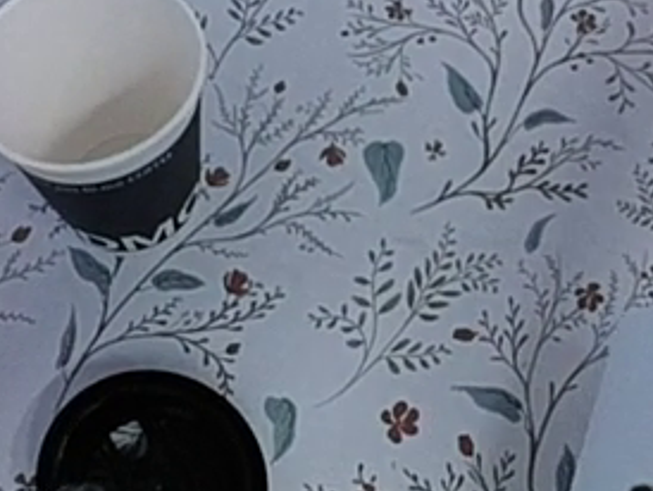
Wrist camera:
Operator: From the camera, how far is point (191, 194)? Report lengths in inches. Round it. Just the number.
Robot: 14
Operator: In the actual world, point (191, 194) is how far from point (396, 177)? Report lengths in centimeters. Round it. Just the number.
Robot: 10
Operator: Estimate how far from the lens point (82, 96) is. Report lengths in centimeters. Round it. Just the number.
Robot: 32
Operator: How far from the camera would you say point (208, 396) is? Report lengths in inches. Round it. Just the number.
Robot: 12
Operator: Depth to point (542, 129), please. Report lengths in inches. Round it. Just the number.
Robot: 16
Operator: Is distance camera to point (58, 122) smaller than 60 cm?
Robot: yes
